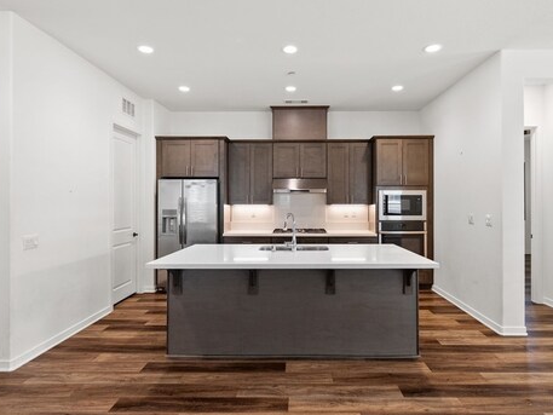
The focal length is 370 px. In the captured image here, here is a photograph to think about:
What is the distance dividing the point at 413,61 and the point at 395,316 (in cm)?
281

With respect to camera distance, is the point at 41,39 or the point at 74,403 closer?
the point at 74,403

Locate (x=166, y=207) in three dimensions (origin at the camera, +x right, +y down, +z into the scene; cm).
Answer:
(-170, 0, 590)

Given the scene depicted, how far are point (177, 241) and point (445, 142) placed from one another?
4320mm

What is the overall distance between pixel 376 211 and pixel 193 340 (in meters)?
3.65

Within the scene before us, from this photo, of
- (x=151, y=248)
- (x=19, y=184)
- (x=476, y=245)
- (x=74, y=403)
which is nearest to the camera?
(x=74, y=403)

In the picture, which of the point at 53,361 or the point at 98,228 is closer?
the point at 53,361

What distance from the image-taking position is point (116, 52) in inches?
159

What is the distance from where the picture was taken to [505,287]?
379 centimetres

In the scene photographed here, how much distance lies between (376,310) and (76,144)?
11.6ft

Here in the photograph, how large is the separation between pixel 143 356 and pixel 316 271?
176cm

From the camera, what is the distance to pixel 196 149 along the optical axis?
6.08m

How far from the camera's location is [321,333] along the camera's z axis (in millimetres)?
3359

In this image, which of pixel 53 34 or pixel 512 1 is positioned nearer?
pixel 512 1

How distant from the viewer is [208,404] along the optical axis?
2.65 meters

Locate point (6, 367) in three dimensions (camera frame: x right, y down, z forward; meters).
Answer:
(-2.23, 1.32, 3.23)

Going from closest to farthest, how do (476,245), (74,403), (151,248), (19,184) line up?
(74,403)
(19,184)
(476,245)
(151,248)

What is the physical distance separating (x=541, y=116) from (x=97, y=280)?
615cm

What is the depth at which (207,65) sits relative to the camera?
4.38 meters

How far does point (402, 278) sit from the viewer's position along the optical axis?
333cm

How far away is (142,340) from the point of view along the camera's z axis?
3.89m

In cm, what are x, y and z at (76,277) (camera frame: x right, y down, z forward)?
(-214, 75, 412)

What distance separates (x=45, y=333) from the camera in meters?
3.64
